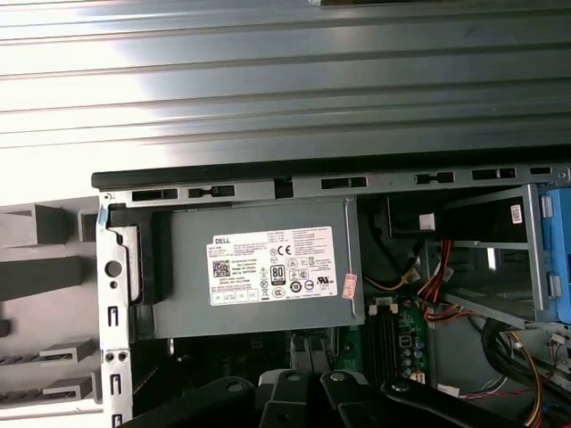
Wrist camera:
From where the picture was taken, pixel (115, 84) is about 380mm away.
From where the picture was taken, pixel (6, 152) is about 375mm away.
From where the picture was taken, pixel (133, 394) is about 199mm away.
